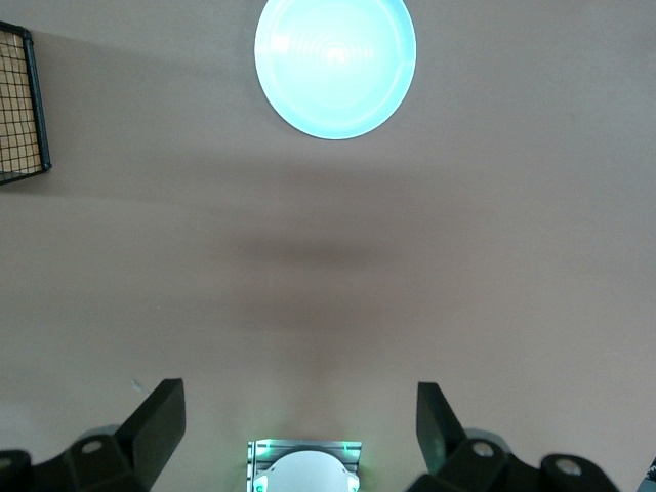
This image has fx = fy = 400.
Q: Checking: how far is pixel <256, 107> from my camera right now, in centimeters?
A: 48.3
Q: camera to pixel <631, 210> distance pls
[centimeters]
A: 56.5
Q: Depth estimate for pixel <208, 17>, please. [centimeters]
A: 44.6
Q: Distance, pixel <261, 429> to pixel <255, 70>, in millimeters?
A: 551
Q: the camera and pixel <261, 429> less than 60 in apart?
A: Yes.
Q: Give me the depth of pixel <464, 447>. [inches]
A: 4.2
